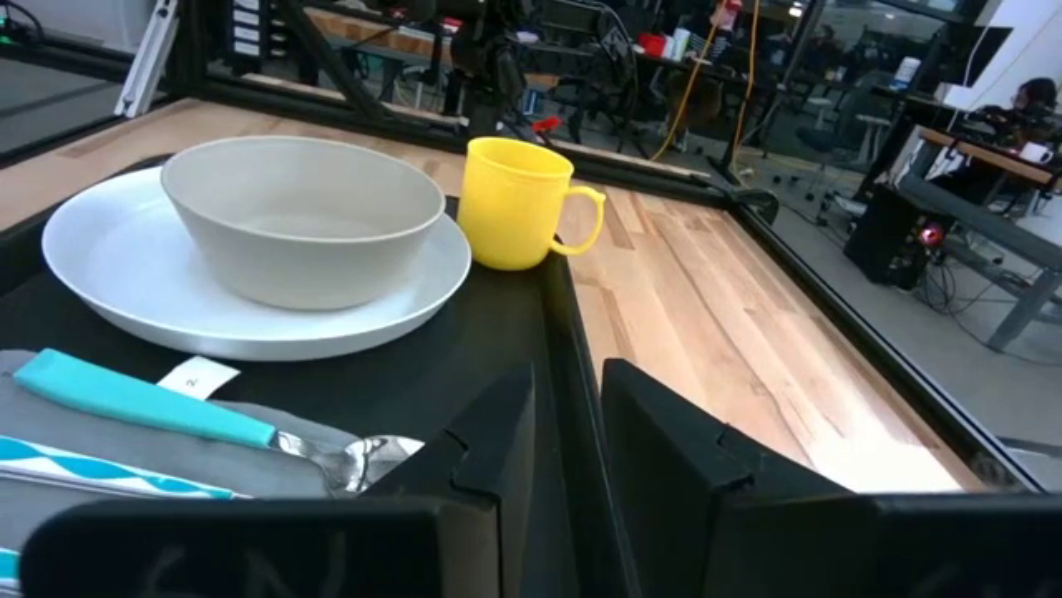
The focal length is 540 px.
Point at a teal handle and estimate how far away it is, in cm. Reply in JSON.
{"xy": [143, 407], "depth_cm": 23.8}
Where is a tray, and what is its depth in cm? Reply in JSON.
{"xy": [382, 391], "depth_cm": 30.1}
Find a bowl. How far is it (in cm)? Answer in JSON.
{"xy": [299, 216], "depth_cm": 42.7}
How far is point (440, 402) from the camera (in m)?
0.304
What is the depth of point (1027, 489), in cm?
33.5
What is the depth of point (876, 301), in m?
2.890
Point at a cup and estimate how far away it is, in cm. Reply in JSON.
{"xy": [518, 203], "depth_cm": 41.8}
